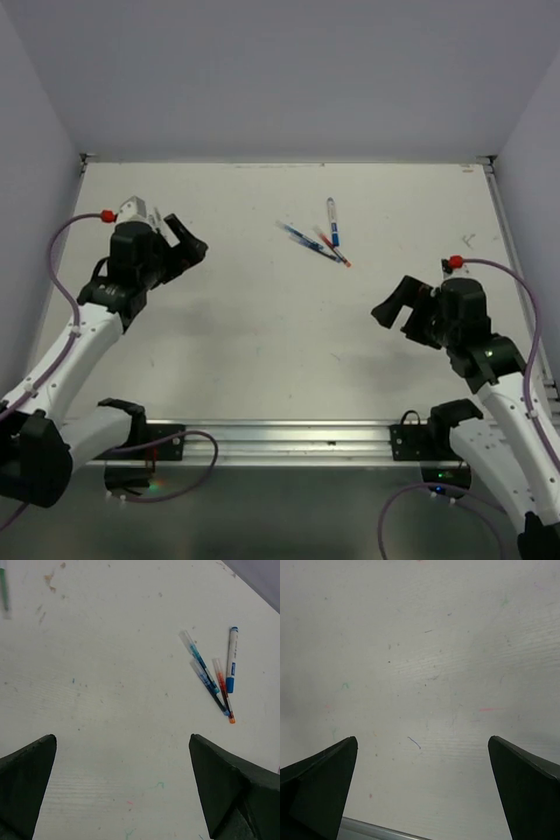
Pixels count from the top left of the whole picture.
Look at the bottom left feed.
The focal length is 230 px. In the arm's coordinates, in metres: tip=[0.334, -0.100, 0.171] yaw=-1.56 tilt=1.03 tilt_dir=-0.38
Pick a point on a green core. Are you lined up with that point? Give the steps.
Green core: at (2, 586)
Where the gripper would land if lowered vertically: (60, 728)
Gap right in the picture ~ -0.070 m
Gap up in the picture ~ 0.162 m
Picture right, in the arm's axes = (cos(yaw), sin(yaw)) = (cos(-1.56), sin(-1.56)) = (0.011, -1.000)
Picture up, in the arm's axes = (-sin(yaw), cos(yaw)) = (1.000, 0.011)
Move = gap right * picture right + gap up * picture up = -0.070 * (0.011, -1.000) + 0.162 * (1.000, 0.011) = (0.161, 0.072) m
Goal = tip + move = (0.334, -0.100) + (0.161, 0.072) = (0.495, -0.028) m
Distance to move = sqrt(0.161**2 + 0.072**2) = 0.176 m
Lined up (within 0.02 m)? 0.176 >= 0.02, so no
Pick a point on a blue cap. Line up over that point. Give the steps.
Blue cap: at (229, 683)
Where the gripper would land if lowered vertically: (60, 728)
Gap right in the picture ~ 0.335 m
Gap up in the picture ~ 0.083 m
Picture right, in the arm's axes = (cos(yaw), sin(yaw)) = (cos(-1.56), sin(-1.56)) = (0.011, -1.000)
Picture up, in the arm's axes = (-sin(yaw), cos(yaw)) = (1.000, 0.011)
Move = gap right * picture right + gap up * picture up = 0.335 * (0.011, -1.000) + 0.083 * (1.000, 0.011) = (0.087, -0.334) m
Goal = tip + move = (0.334, -0.100) + (0.087, -0.334) = (0.421, -0.434) m
Distance to move = sqrt(0.087**2 + (-0.334)**2) = 0.345 m
Lined up already (within 0.02 m)? 0.345 >= 0.02, so no
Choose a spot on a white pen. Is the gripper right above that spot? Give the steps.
White pen: at (232, 653)
Where the gripper would land if lowered vertically: (60, 728)
Gap right in the picture ~ 0.348 m
Gap up in the picture ~ 0.150 m
Picture right, in the arm's axes = (cos(yaw), sin(yaw)) = (cos(-1.56), sin(-1.56)) = (0.011, -1.000)
Picture up, in the arm's axes = (-sin(yaw), cos(yaw)) = (1.000, 0.011)
Move = gap right * picture right + gap up * picture up = 0.348 * (0.011, -1.000) + 0.150 * (1.000, 0.011) = (0.154, -0.346) m
Goal = tip + move = (0.334, -0.100) + (0.154, -0.346) = (0.488, -0.446) m
Distance to move = sqrt(0.154**2 + (-0.346)**2) = 0.379 m
Lined up (within 0.02 m)? 0.379 >= 0.02, so no
